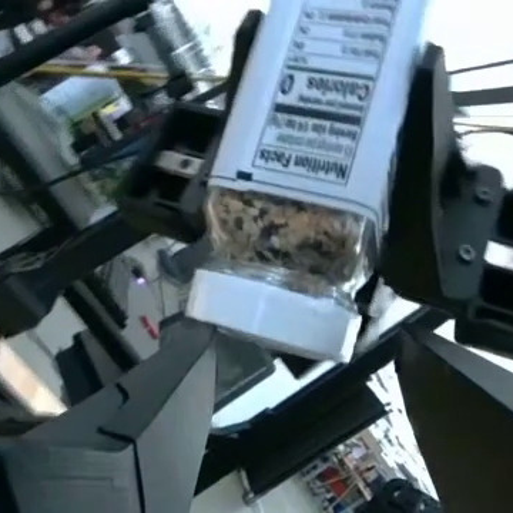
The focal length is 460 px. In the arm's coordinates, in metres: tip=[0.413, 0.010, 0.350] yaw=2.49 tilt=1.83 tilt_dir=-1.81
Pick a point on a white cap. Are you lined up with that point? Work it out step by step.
White cap: at (272, 317)
Where the gripper would land if lowered straight down: (311, 341)
Offset right in the image ≈ -0.010 m
Offset up in the image ≈ 0.000 m
Image right, in the arm's axes = (cos(yaw), sin(yaw)) = (cos(2.49), sin(2.49)) = (-0.795, 0.606)
Image up, in the arm's axes = (-sin(yaw), cos(yaw)) = (-0.606, -0.795)
Move = offset right × image right + offset up × image up = -0.010 × (-0.795, 0.606) + 0.000 × (-0.606, -0.795) = (0.008, -0.006) m
New position = tip + move = (0.413, 0.010) + (0.008, -0.006) = (0.421, 0.004) m
Distance to move = √(0.008² + (-0.006)²) = 0.010 m
Lined up (within 0.02 m)? 0.010 < 0.02, so yes
